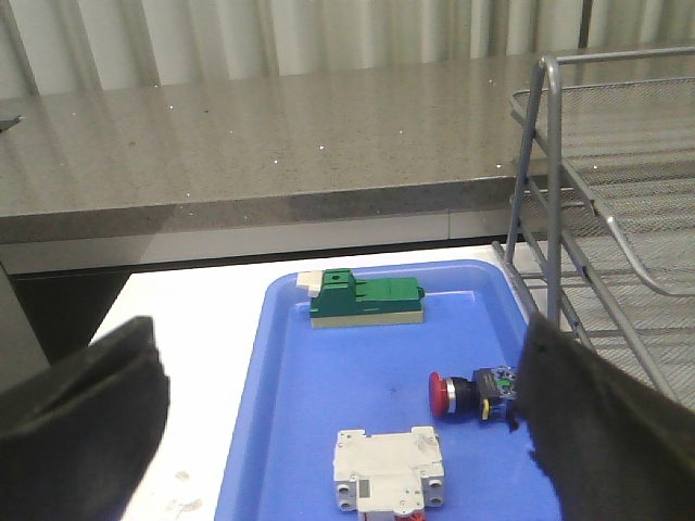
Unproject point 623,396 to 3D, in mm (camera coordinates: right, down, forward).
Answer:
(38, 22, 75)

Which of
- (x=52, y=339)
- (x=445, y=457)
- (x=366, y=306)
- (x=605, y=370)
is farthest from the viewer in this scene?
(x=52, y=339)

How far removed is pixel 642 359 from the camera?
0.335 meters

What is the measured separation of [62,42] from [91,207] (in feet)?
2.270

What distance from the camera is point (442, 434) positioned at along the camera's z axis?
0.429 m

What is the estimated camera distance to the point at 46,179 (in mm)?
741

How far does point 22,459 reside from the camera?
6.3 cm

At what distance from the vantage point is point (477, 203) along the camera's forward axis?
0.642 meters

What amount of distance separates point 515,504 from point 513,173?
0.372 meters

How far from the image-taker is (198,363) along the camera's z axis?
0.531m

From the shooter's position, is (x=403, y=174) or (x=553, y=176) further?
(x=403, y=174)

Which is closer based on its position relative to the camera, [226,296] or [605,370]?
[605,370]

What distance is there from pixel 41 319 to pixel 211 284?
27.7cm

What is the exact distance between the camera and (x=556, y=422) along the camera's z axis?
0.301 feet

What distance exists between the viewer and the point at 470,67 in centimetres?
107.0

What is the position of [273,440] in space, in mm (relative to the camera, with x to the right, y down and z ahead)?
(-61, 166, 437)

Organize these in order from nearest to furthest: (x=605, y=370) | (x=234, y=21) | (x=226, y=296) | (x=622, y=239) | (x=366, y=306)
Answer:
(x=605, y=370) → (x=622, y=239) → (x=366, y=306) → (x=226, y=296) → (x=234, y=21)

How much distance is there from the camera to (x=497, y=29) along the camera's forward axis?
3.723ft

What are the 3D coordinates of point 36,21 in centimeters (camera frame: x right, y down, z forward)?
(-64.5, -44.5, 110.9)

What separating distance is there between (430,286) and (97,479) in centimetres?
52.3

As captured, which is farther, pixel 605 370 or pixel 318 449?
pixel 318 449

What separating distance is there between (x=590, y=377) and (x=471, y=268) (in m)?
0.506

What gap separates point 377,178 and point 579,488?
1.898ft
